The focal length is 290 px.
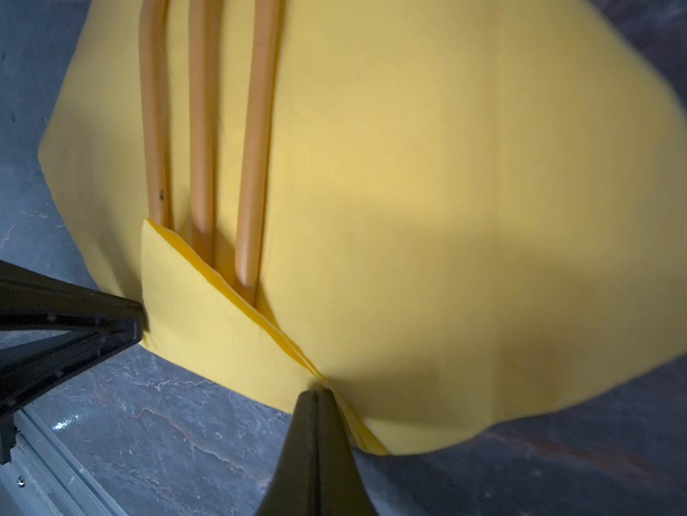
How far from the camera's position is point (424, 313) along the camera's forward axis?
7.9cm

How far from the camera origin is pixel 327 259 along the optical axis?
0.086 m

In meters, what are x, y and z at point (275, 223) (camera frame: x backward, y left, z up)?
(-0.091, 0.022, 0.010)

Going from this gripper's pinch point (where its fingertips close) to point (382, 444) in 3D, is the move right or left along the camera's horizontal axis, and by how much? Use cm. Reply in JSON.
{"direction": "right", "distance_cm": 2.1}

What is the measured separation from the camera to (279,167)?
8.6cm

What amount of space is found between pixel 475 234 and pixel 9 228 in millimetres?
299

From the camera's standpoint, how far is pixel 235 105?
89mm

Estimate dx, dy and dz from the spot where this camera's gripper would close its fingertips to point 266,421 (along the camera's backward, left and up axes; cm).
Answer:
(-1.7, 2.1, -1.3)

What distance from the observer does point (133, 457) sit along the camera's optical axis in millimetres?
160

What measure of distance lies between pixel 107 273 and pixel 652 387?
0.663 feet

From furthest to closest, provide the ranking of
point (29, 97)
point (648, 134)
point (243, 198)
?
1. point (29, 97)
2. point (243, 198)
3. point (648, 134)

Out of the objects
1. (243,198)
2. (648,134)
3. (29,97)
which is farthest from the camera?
(29,97)

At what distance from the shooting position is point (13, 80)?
6.07 inches

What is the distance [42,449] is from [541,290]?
36.2 centimetres

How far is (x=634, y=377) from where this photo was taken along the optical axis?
0.067 meters

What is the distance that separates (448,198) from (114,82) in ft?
0.468

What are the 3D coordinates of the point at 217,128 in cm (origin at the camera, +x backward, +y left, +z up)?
(-9.3, 4.3, 4.1)

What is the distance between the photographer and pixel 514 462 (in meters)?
0.080

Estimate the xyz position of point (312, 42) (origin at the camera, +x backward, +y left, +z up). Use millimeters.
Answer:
(-75, 9, 54)

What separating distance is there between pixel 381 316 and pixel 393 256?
1.7 cm

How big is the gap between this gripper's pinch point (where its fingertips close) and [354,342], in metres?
0.028

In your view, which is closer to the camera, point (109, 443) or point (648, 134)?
point (648, 134)

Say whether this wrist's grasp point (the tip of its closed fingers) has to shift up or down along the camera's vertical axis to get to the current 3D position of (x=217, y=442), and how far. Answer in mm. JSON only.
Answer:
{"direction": "down", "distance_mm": 30}

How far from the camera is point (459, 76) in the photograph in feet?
0.208

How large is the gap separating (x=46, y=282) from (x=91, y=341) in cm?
2.9

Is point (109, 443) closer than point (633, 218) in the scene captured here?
No

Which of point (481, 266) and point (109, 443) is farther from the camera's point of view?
point (109, 443)
